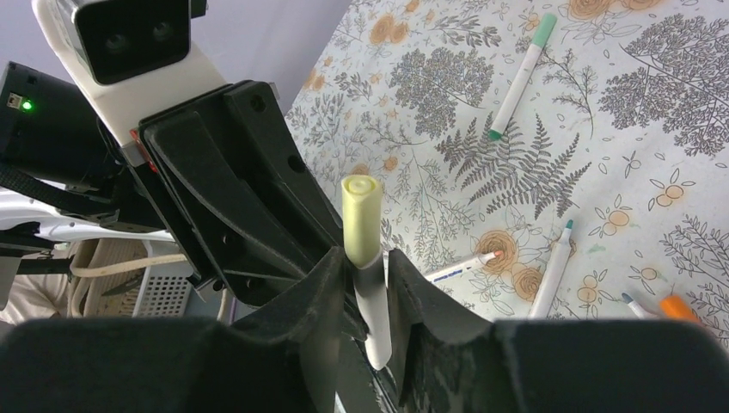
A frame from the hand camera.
Question: How far do the arm's fingertips sit from the teal-tipped white pen located at (545, 27)? No need to be exact.
Answer: Around 313 mm to the teal-tipped white pen located at (545, 27).

